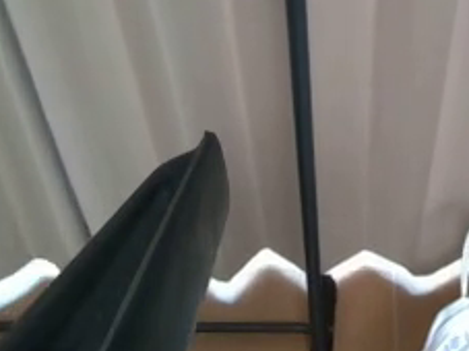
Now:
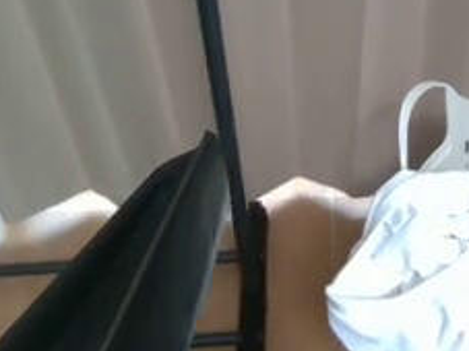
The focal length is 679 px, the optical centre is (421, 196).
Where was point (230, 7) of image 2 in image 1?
[319, 121]
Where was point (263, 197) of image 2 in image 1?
[333, 269]
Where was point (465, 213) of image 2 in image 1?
out of view
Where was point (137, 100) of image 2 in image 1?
[231, 187]
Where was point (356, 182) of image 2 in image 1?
[419, 261]
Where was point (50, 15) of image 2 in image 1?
[166, 121]
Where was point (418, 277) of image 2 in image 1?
out of view
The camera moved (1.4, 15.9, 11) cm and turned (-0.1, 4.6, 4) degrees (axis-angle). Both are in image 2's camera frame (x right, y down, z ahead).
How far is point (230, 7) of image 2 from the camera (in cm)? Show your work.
Match in image 1: (319, 121)
Lens distortion: small
With the camera's turn undone = (319, 121) rotated by (0.1, -4.6, -4) degrees = (257, 128)
Parallax in y = 128 - 7 = 121 px
Pixels from centre = 128 - 196 = -68 px
Depth = (focal length * move down - pixels from centre * move ahead) / parallax = (679 * 15.9 - (-68) * 11) / 121 = (10796.1 - (-748)) / 121 = 11544.1 / 121 = 95.4 cm
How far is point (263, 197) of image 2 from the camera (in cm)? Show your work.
Match in image 1: (333, 269)
Lens distortion: small
With the camera's turn undone = (333, 269) rotated by (0.1, -4.6, -4) degrees = (282, 277)
Parallax in y = 277 - 197 = 80 px
Pixels from centre = 277 - 196 = 81 px
Depth = (focal length * move down - pixels from centre * move ahead) / parallax = (679 * 15.9 - 81 * 11) / 80 = (10796.1 - 891) / 80 = 9905.1 / 80 = 123.8 cm
